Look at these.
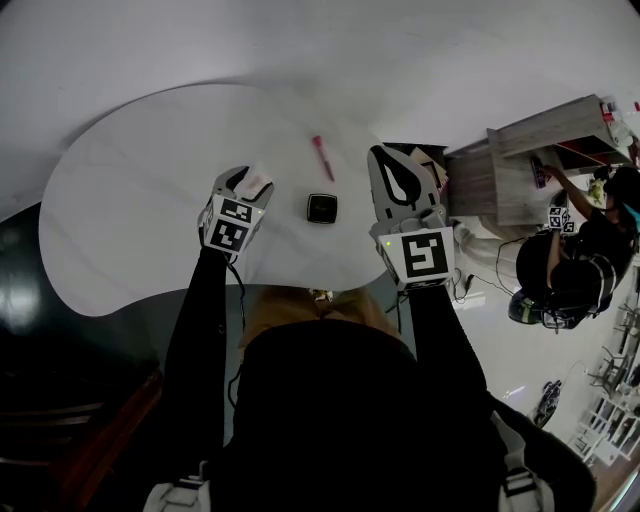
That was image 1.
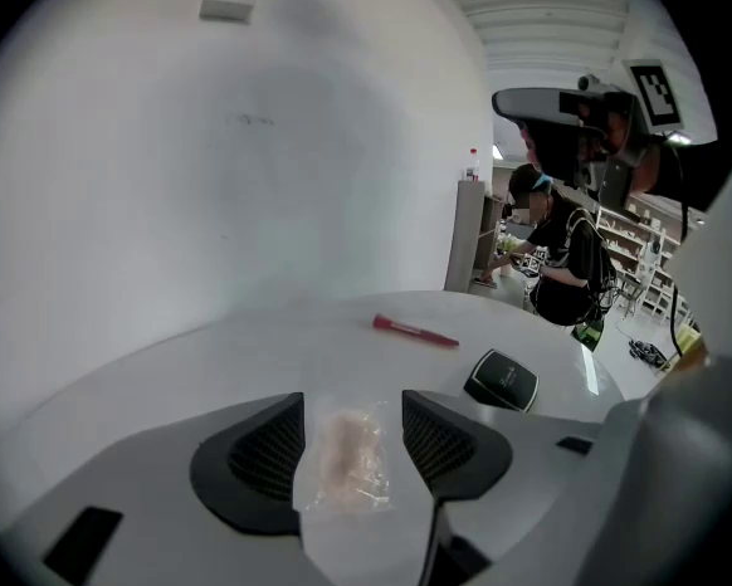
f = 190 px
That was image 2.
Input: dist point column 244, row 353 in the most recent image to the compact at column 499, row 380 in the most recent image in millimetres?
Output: 285
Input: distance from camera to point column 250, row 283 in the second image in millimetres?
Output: 307
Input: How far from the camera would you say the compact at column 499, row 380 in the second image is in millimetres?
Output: 153
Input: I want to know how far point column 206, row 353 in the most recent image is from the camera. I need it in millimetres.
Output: 193
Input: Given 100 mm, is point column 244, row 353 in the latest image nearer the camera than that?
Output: no
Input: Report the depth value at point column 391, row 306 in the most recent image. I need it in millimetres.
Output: 313
